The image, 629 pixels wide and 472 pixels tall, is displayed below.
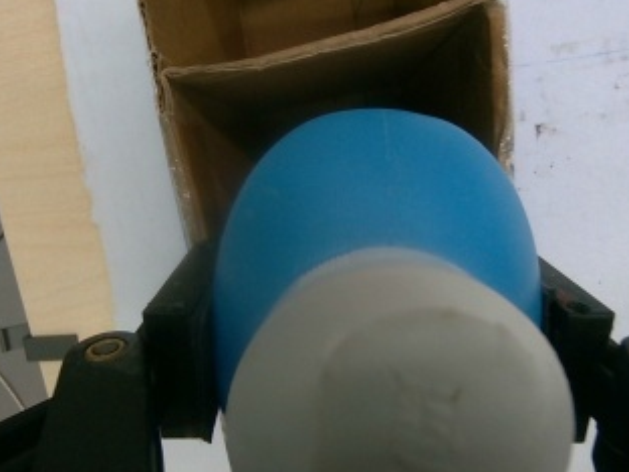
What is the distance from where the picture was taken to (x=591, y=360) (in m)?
0.08

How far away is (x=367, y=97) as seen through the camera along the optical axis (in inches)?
10.53

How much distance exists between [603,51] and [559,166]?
0.241 ft

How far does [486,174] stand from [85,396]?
77 millimetres

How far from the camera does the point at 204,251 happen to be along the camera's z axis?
0.10m

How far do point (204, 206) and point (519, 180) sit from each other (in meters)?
0.23

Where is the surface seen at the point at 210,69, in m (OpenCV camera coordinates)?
(-0.030, -0.047, 0.124)

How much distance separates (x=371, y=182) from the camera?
0.08m

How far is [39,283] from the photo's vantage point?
336mm

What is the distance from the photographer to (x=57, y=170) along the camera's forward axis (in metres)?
0.32

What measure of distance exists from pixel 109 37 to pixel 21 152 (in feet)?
0.36

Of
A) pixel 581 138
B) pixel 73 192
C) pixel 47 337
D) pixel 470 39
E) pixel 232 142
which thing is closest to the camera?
pixel 470 39

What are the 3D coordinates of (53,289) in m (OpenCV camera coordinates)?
(-0.202, 0.041, 0.336)

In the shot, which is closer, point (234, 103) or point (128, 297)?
point (234, 103)

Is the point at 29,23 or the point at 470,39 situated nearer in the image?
the point at 470,39

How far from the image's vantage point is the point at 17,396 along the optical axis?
108.7 centimetres

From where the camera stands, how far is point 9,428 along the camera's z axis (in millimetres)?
65

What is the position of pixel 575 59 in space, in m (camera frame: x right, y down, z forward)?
(0.163, -0.110, 0.271)

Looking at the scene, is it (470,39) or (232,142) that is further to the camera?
(232,142)

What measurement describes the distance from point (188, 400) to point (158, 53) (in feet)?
0.32

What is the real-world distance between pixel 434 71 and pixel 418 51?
2.7 centimetres

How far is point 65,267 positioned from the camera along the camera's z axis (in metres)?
0.33

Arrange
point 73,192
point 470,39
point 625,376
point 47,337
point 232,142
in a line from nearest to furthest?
point 625,376
point 470,39
point 232,142
point 73,192
point 47,337
